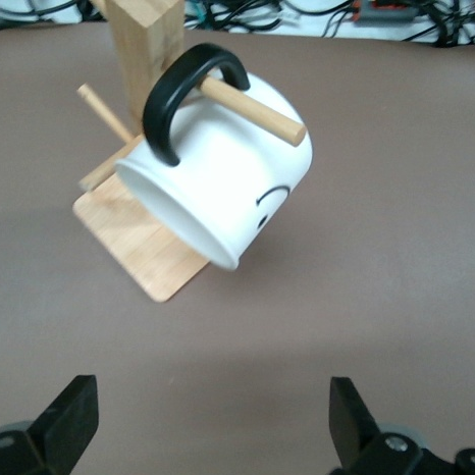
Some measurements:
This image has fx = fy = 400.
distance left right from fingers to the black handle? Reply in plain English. I need to move sideways to line up with the black handle, and the move is 10 mm to the left.
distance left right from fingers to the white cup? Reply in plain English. I need to move sideways to line up with the white cup, and the move is 9 mm to the right.
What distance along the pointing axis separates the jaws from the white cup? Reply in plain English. The approach-axis offset between the TCP and the white cup is 52 mm.
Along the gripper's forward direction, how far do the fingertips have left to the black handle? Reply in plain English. Along the tool axis, the black handle sits beyond the tool tip by 25 mm.
